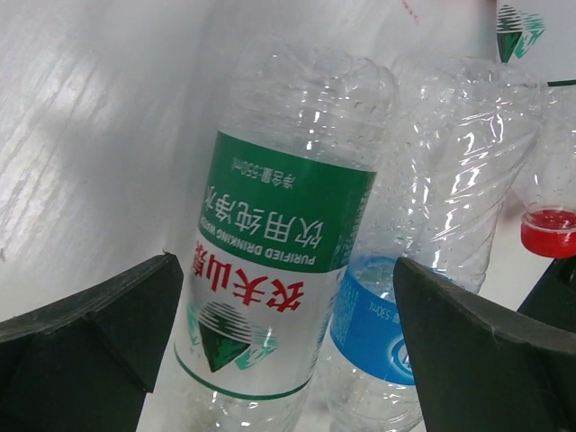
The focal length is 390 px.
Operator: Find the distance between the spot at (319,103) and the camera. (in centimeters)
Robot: 13.0 centimeters
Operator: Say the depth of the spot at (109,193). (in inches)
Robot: 6.4 inches
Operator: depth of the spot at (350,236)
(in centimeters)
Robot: 13.9 centimeters
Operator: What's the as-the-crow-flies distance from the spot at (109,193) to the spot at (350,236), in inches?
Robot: 4.0 inches
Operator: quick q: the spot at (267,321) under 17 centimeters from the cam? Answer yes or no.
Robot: yes
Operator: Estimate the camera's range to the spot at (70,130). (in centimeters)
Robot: 15.2 centimeters
